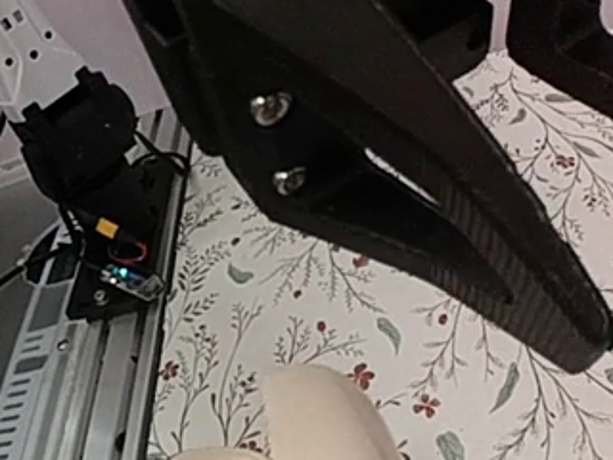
Question: What's the range from the camera to the point at (443, 286)? In cm, please. Digits only.
Answer: 11.0

Question: The point at (276, 100): less than 30cm from camera? (yes/no)
Answer: Yes

Question: The point at (347, 357) — depth? In cm, please. Digits only.
Answer: 39.1

Question: what is the distance from camera to the point at (600, 204) minus the distance to the point at (474, 33)
In cm, please. Digits only.
Answer: 28.4

